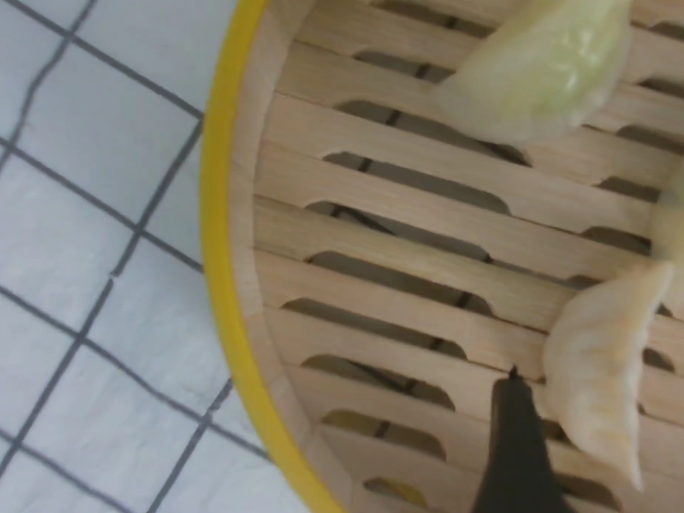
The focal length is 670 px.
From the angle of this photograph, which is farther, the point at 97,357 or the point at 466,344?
the point at 97,357

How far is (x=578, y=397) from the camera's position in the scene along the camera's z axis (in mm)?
168

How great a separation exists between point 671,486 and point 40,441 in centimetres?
19.2

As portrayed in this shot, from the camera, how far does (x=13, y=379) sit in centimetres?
22.5

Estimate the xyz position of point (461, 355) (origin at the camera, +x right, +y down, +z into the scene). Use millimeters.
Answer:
(33, 27, 182)

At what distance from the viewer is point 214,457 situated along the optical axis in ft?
0.722

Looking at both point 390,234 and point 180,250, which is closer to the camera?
point 390,234

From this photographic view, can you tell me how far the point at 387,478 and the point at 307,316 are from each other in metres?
0.049

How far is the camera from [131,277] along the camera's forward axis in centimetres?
21.9

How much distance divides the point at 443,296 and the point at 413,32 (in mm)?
71

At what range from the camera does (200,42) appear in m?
0.213

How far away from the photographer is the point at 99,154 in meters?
0.217

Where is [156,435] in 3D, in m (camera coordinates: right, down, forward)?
(-0.060, 0.058, 0.221)

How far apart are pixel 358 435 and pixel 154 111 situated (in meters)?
0.118

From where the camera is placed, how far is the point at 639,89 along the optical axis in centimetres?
17.3

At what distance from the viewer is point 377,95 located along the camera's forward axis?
180mm

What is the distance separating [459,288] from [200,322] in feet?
0.286

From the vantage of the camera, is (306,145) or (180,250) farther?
(180,250)

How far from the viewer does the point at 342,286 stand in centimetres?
18.3

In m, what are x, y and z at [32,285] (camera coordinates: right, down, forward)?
(-0.098, 0.009, 0.222)

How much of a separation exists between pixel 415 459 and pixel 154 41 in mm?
149
